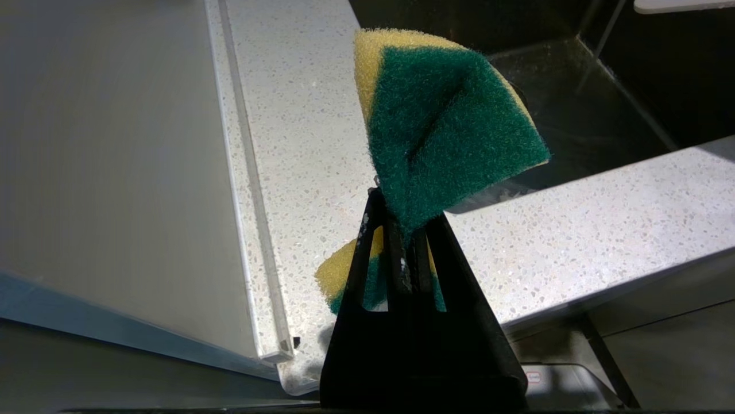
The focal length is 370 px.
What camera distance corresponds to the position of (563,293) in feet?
0.99

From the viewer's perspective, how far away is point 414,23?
0.63m

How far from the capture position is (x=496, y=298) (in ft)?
0.98

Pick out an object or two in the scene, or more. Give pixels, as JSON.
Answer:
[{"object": "sponge", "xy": [441, 126]}]
